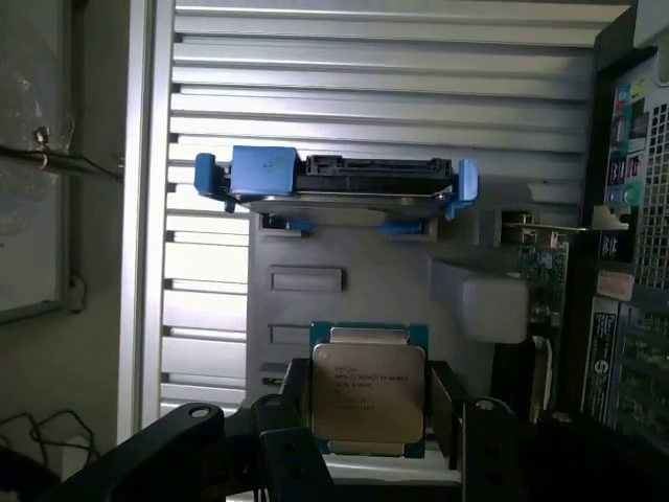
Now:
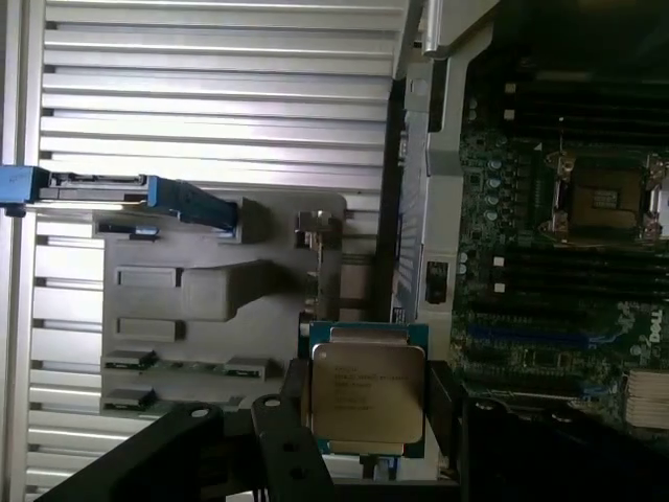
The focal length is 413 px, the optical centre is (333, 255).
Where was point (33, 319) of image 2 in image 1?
[163, 326]
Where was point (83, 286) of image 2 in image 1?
[220, 289]
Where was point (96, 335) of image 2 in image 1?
[239, 345]
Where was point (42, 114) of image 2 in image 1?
[171, 91]
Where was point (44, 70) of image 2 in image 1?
[175, 40]
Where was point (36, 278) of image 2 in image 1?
[165, 280]
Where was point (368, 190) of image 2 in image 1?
[559, 180]
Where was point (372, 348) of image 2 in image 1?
moved
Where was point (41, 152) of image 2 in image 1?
[170, 134]
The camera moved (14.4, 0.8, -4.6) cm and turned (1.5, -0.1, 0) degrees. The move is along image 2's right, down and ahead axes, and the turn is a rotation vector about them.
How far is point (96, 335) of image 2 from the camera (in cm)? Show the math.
In image 1: (239, 345)
Lens distortion: small
Without the rotation = (239, 345) rotated by (-1.5, 0.1, 0) degrees = (239, 356)
Parallax in x = 239 - 96 = 143 px
Pixels from centre = 239 - 333 = -94 px
Depth = (focal length × move right - pixels from centre × move ahead) / parallax = (413 × 14.4 - (-94) × (-4.6)) / 143 = (5947.2 - 432.4) / 143 = 5514.8 / 143 = 38.6 cm
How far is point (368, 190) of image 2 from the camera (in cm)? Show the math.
In image 1: (559, 180)
Lens distortion: small
Without the rotation = (559, 180) rotated by (-1.5, 0.1, 0) degrees = (559, 191)
Parallax in x = 559 - 368 = 191 px
Pixels from centre = 559 - 333 = 226 px
Depth = (focal length × move right - pixels from centre × move ahead) / parallax = (413 × 14.4 - 226 × (-4.6)) / 191 = (5947.2 - (-1039.6)) / 191 = 6986.8 / 191 = 36.6 cm
